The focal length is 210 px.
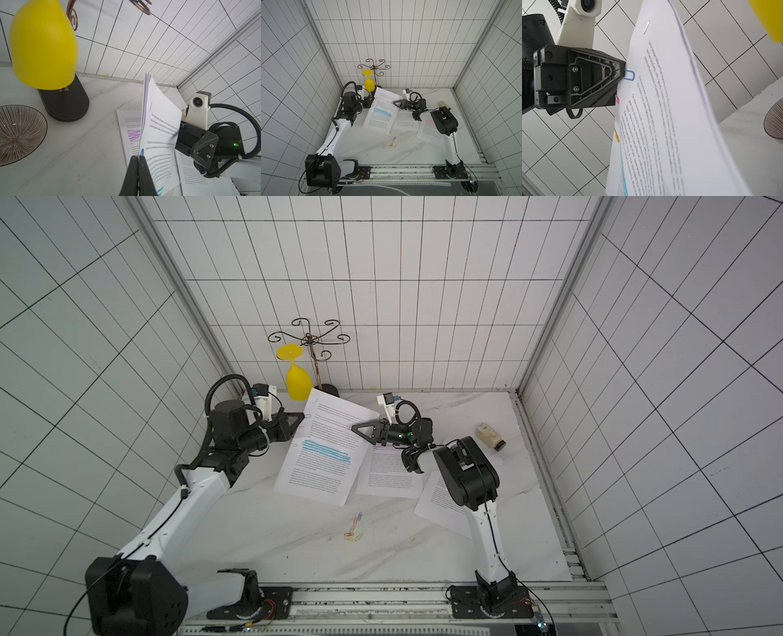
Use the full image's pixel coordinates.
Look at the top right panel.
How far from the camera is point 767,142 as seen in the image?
0.411 m

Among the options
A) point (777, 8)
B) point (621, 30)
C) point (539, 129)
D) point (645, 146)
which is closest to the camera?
point (645, 146)

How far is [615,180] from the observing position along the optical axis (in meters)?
0.246

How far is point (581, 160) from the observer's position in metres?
0.735

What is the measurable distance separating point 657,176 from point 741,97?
1.881ft

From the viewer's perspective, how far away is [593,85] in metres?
0.236

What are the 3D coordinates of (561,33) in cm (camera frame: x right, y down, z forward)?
(-11.4, -7.5, 26.0)

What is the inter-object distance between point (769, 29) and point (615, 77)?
0.189 metres

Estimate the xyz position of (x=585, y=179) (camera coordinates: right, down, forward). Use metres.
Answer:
(-0.234, 0.260, 0.748)

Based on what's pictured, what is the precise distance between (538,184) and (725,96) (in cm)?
70.3

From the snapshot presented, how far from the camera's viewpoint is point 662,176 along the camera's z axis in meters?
0.117

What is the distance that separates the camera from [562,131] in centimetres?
71.4

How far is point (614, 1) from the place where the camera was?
600 mm

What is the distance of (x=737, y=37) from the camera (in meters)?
0.594

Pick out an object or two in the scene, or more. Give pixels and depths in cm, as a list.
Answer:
- blue paperclip (630, 76): 20.2 cm

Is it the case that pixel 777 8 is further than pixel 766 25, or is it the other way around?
pixel 766 25

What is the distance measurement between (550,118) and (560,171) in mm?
182

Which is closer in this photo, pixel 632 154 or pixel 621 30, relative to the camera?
pixel 632 154
